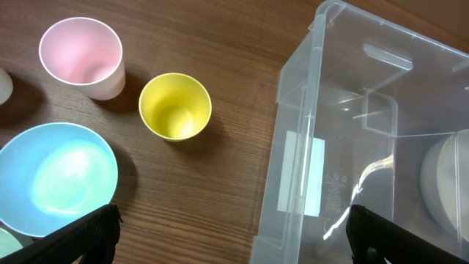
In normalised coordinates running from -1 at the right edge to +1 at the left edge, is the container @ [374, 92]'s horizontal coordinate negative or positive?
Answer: negative
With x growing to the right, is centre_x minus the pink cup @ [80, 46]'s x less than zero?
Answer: no
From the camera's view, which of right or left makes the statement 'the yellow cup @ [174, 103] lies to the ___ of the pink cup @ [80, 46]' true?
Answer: right
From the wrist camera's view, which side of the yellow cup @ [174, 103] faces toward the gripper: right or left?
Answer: right
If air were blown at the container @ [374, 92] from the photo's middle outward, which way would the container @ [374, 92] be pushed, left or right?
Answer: right
